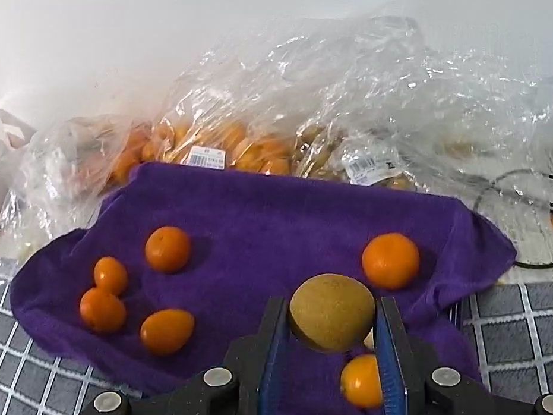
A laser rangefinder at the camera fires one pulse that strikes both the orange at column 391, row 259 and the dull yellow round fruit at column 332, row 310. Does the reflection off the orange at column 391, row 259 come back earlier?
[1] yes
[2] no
2
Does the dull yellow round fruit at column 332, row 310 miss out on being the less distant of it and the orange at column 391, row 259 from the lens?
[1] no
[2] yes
1
